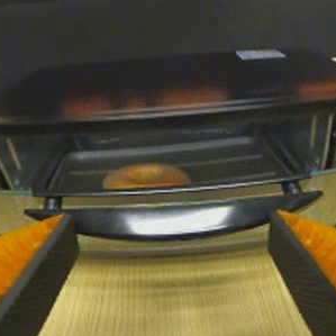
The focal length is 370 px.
Distance (the toaster oven @ (181,147), the tabletop @ (165,316)): 8.7 inches
Distance (the spot at (334,293), the spot at (264,327)): 8.1 inches
Distance (the spot at (96,39), the spot at (308,88)): 23.0 inches
Distance (the spot at (284,153), the spot at (328,67)): 4.4 inches
the spot at (284,153) depth beyond the tabletop @ (165,316): 3.3 inches
depth to the toaster oven @ (181,147): 16.8 inches
camera-nearest of the spot at (308,88) and the spot at (137,153): The spot at (308,88)
